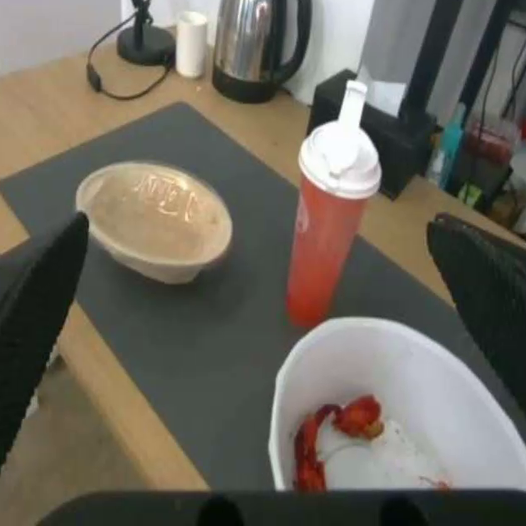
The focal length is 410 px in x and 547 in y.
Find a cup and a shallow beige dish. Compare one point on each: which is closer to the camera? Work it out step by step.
Cup: pixel (190, 32), depth ~ 88.7 cm
Shallow beige dish: pixel (157, 218), depth ~ 58.7 cm
Compare the depths: 58.7 < 88.7
Closer: shallow beige dish
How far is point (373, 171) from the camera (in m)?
0.42
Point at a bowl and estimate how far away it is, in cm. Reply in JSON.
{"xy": [352, 357], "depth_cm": 43.0}
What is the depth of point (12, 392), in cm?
8.2
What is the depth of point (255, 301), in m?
0.55
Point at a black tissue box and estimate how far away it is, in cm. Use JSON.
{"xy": [402, 139], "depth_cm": 69.7}
